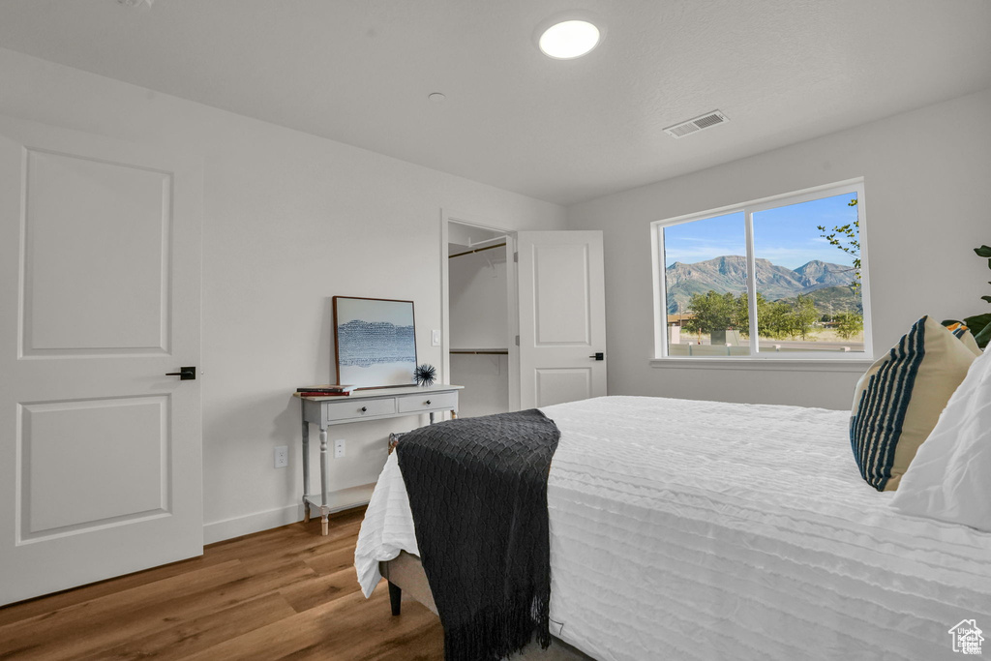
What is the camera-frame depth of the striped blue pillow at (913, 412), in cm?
101.7
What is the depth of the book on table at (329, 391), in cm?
285.7
